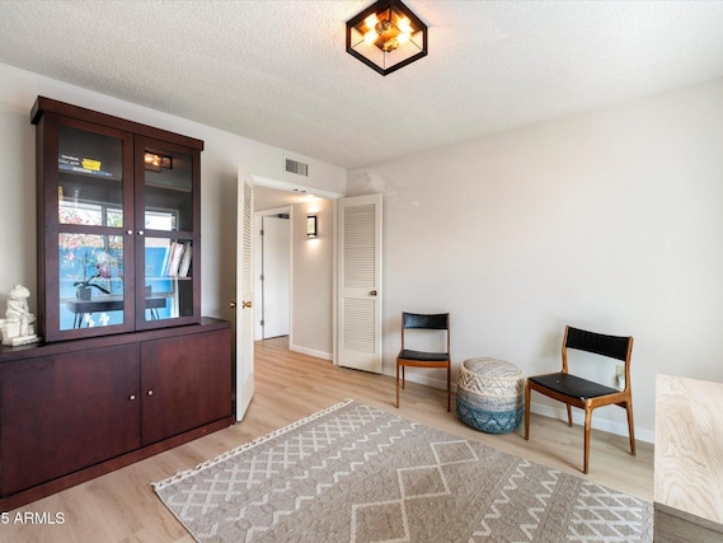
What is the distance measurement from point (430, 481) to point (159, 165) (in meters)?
2.77

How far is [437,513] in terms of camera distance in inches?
66.3

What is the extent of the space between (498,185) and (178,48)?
2.55m

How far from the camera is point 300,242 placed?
4.89 meters

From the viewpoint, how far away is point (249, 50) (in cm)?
191

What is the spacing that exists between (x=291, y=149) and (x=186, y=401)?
2.53 meters

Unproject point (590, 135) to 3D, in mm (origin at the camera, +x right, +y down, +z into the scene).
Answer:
(1790, -1061, 2508)

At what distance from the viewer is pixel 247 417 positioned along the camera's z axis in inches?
111

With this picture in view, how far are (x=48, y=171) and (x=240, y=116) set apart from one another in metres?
1.31

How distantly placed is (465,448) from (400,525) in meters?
0.84

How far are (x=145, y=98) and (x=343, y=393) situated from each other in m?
2.93

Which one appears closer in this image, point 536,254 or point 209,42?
point 209,42

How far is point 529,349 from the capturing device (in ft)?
9.23

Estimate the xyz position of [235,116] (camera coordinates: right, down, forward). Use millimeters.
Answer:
(-1017, -1265, 2790)

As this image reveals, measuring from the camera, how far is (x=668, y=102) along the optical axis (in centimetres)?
219

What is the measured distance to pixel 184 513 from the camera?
1747 millimetres

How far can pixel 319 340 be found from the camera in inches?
182

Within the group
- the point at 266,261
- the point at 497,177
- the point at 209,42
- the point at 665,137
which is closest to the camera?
the point at 209,42

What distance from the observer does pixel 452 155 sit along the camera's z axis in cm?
327

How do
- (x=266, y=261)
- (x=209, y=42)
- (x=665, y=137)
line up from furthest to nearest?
(x=266, y=261) > (x=665, y=137) > (x=209, y=42)

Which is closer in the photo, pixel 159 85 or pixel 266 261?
pixel 159 85

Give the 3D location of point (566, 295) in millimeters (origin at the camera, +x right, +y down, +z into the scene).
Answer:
(1677, 198, 2638)
